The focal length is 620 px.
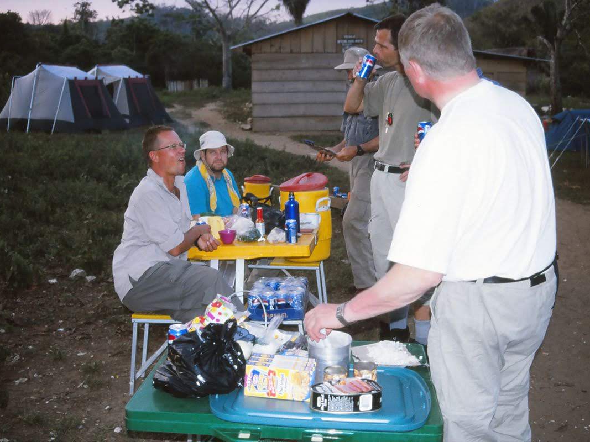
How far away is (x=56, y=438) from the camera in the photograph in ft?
12.3

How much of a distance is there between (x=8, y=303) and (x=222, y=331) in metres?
4.27

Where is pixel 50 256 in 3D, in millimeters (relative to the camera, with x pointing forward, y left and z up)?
(7162, 2801, -402)

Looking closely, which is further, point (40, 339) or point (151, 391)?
point (40, 339)

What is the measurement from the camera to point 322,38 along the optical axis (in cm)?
1878

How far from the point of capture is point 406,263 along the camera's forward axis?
77.3 inches

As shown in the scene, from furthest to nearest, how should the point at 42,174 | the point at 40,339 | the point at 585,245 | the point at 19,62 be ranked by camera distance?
1. the point at 19,62
2. the point at 42,174
3. the point at 585,245
4. the point at 40,339

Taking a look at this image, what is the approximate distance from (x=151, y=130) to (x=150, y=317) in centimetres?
131

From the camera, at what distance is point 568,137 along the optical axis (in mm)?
15194

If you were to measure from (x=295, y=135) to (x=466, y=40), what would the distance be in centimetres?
1680

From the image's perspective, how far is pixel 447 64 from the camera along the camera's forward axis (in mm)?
2045

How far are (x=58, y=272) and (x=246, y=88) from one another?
31.1 m

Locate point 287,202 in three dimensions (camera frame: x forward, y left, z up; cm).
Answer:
(451, 6, 13)

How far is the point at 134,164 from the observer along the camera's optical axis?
12231mm

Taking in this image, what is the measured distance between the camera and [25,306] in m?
5.97

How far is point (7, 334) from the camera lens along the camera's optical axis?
5368 millimetres

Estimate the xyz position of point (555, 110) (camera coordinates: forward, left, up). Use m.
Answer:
(21.51, -9.13, 3.89)

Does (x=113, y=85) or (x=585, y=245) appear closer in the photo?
(x=585, y=245)

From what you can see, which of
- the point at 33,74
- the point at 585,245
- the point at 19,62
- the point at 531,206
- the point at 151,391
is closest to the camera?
the point at 531,206

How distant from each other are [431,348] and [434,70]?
99cm

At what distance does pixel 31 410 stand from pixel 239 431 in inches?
99.2

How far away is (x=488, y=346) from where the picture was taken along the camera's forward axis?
7.01 feet

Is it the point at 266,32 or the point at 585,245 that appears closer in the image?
the point at 585,245
